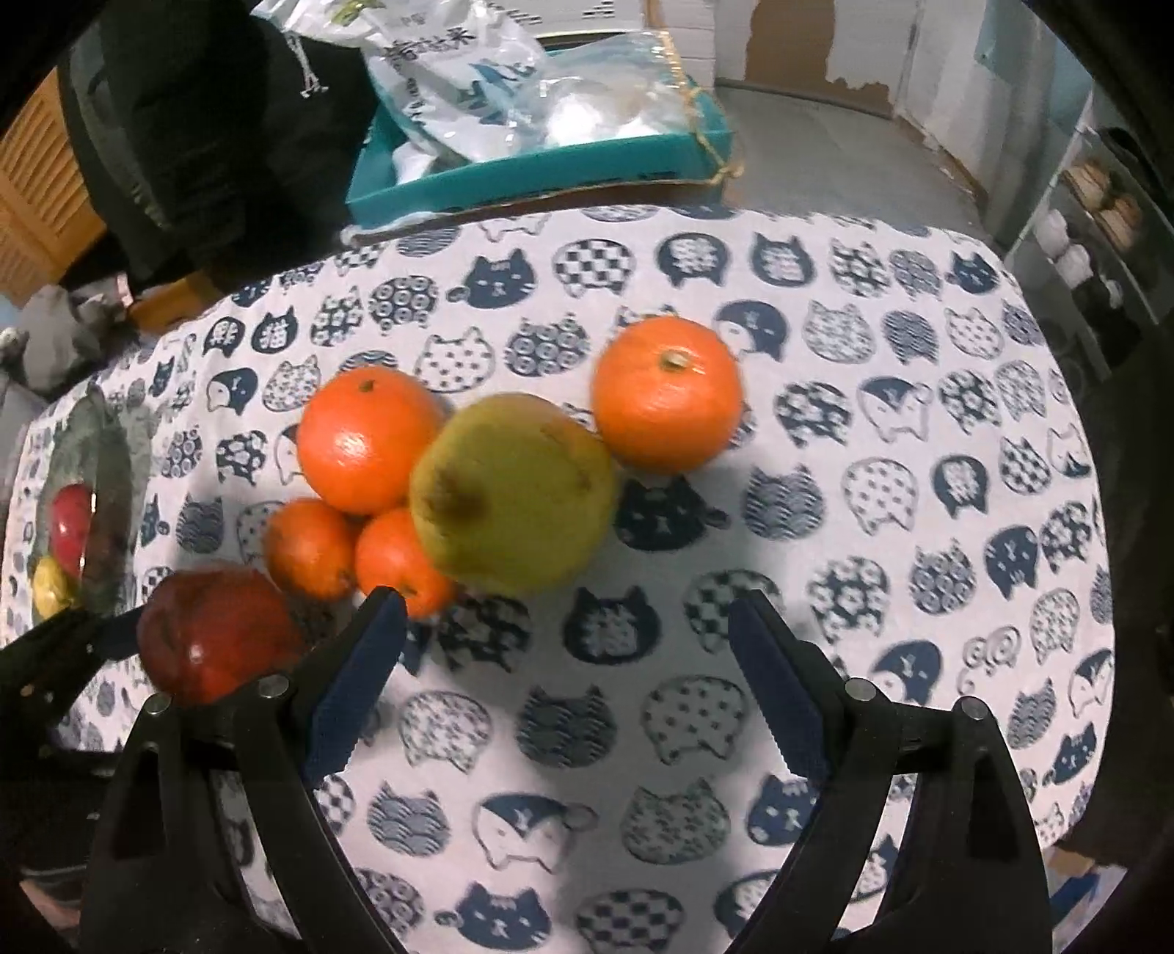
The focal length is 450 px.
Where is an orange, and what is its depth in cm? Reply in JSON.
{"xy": [666, 385], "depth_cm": 15.2}
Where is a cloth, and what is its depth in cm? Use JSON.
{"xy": [577, 756], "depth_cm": 15.4}
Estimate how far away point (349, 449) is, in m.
0.157
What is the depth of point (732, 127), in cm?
88.4
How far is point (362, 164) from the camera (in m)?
0.334
